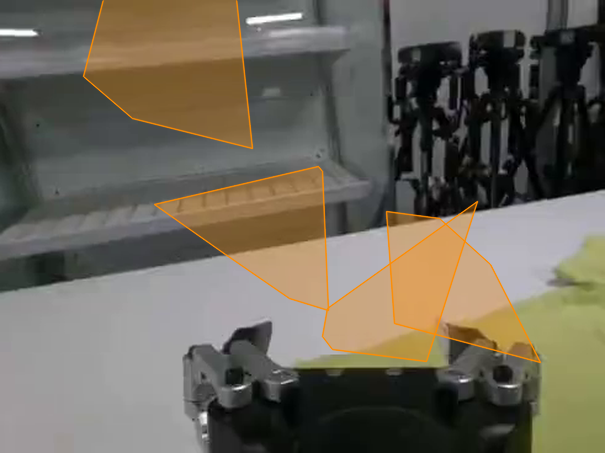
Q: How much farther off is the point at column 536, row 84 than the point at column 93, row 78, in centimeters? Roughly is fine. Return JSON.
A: {"result_cm": 24}
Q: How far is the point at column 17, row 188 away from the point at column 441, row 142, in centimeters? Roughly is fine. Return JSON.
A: {"result_cm": 119}
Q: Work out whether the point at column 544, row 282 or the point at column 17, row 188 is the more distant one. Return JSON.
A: {"result": "point at column 17, row 188"}
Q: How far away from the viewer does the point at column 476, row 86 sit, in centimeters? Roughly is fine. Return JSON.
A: {"result_cm": 128}
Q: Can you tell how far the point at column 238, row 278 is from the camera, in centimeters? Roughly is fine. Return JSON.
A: {"result_cm": 48}
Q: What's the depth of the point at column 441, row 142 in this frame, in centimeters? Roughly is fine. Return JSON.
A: {"result_cm": 113}
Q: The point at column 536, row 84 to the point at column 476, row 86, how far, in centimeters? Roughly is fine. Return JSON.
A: {"result_cm": 31}
